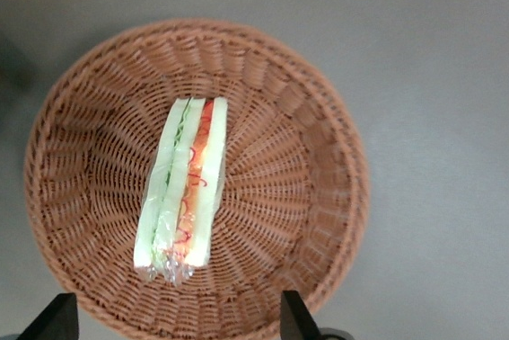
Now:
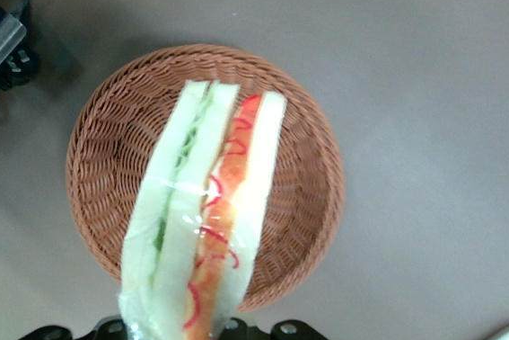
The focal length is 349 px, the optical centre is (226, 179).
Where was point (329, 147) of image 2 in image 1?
[344, 130]
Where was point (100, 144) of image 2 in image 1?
[65, 157]
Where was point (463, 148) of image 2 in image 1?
[497, 119]
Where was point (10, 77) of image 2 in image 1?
out of view
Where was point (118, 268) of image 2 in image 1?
[101, 305]
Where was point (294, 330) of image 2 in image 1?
on the gripper
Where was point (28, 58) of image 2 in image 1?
out of view
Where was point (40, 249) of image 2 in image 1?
[7, 293]
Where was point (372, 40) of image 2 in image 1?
[378, 2]
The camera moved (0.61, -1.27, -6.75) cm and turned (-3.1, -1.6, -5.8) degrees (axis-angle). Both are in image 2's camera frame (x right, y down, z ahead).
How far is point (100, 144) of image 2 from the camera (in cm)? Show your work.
Match in image 1: (65, 157)
Lens distortion: small
With the camera's turn undone = (65, 157) rotated by (3.1, 1.6, 5.8) degrees = (80, 123)
Shift in y = 123 - 144 = -21 px
Pixels from centre = 123 - 179 = -56 px
Depth = (focal length * move down - pixels from centre * move ahead) / shift = (349 * (-1.27) - (-56) * (-6.75)) / (-21) = (-443.23 - 378) / (-21) = -821.23 / (-21) = 39.1 cm
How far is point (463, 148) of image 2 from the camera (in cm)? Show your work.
Match in image 1: (497, 119)
Lens distortion: small
With the camera's turn undone = (497, 119) rotated by (3.1, 1.6, 5.8) degrees = (521, 127)
Shift in x = 521 - 463 = 58 px
Pixels from centre = 521 - 226 = 295 px
Depth = (focal length * move right - pixels from centre * move ahead) / shift = (349 * 0.61 - 295 * (-6.75)) / 58 = (212.89 - (-1991.25)) / 58 = 2204.14 / 58 = 38.0 cm
